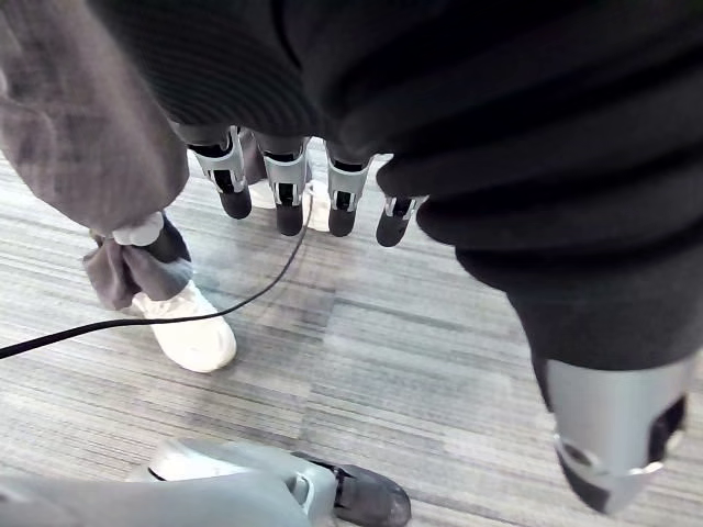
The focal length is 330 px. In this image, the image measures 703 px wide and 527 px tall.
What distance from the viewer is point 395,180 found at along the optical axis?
74 mm

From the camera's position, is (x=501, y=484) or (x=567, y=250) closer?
(x=567, y=250)

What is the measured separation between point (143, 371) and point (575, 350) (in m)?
0.622

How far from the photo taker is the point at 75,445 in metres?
0.480

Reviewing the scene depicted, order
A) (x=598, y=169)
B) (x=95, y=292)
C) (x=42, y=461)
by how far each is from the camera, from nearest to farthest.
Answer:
1. (x=598, y=169)
2. (x=42, y=461)
3. (x=95, y=292)

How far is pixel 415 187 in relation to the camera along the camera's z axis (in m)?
0.071

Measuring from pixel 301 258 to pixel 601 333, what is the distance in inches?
23.93

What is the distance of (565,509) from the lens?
18.47 inches

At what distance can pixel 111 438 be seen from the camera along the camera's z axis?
1.599 feet

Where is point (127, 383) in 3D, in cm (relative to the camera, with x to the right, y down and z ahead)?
(-37.2, 17.5, 52.8)

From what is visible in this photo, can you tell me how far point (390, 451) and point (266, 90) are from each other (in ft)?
1.725

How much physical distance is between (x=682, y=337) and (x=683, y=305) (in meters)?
0.012

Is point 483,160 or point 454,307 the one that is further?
point 454,307

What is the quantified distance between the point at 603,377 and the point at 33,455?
27.61 inches

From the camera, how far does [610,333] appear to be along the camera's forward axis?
0.279 feet

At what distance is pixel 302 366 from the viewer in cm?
55.5

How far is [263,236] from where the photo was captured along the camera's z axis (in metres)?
0.687

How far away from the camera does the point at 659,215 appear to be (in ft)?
0.205

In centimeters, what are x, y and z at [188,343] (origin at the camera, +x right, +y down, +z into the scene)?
(-29.1, 11.6, 55.7)

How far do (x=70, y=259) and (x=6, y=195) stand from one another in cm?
27.3

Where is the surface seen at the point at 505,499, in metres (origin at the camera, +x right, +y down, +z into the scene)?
(0.206, 0.321, 0.473)

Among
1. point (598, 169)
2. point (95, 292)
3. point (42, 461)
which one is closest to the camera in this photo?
point (598, 169)

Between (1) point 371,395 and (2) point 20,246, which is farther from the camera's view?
(2) point 20,246
